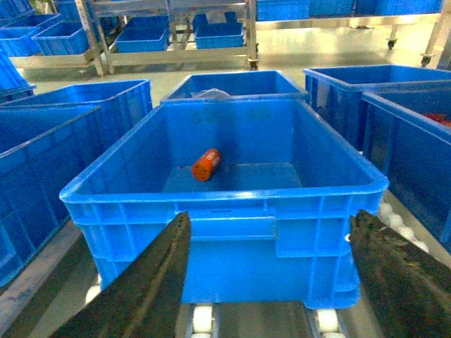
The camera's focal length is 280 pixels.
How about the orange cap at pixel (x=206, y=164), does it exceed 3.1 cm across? Yes.
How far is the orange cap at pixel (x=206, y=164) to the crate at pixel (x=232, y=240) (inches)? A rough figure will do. Approx. 13 in.
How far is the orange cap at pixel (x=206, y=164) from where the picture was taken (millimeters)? Approx. 603 mm.
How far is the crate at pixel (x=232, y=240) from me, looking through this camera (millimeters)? Approx. 281 mm.
